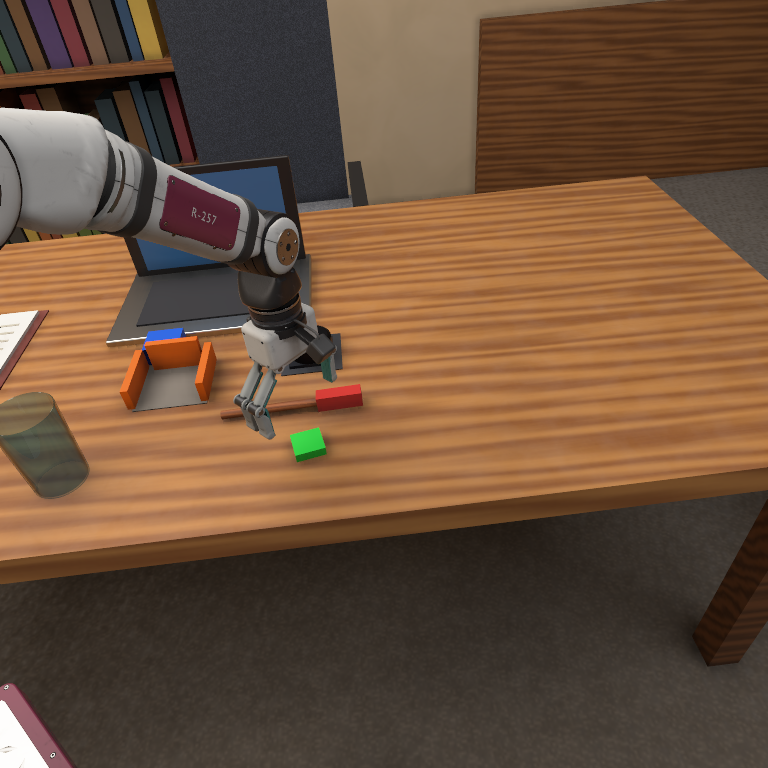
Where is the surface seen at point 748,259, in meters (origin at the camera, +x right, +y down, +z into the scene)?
(1.597, -0.546, 2.588)

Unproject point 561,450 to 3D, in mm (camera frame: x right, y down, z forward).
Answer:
(247, 93, 823)

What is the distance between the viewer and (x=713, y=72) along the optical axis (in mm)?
2973

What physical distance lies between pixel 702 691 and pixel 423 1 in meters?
2.859

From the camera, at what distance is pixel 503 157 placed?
10.329 ft

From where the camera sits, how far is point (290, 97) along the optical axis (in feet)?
6.103

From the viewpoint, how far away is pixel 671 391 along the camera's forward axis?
898 millimetres

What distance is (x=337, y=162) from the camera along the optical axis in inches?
78.88

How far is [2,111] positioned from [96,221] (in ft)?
0.299

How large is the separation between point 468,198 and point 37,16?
6.453 ft

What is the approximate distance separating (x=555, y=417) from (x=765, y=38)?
122.82 inches

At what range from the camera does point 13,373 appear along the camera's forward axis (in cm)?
105.4

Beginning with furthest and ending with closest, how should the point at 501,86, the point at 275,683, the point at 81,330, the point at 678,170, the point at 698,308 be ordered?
1. the point at 678,170
2. the point at 501,86
3. the point at 275,683
4. the point at 81,330
5. the point at 698,308

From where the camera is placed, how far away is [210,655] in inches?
55.33

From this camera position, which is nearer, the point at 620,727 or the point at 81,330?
the point at 81,330

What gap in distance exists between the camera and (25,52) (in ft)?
7.690

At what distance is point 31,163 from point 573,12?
3053mm

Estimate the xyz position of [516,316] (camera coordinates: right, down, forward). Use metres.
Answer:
(0.242, -0.123, 1.078)

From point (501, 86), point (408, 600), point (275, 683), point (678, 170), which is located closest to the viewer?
point (275, 683)

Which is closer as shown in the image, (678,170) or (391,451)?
(391,451)

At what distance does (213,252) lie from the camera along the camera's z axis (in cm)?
57.1

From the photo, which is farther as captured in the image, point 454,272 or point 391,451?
point 454,272

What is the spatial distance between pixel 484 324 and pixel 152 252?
703 millimetres
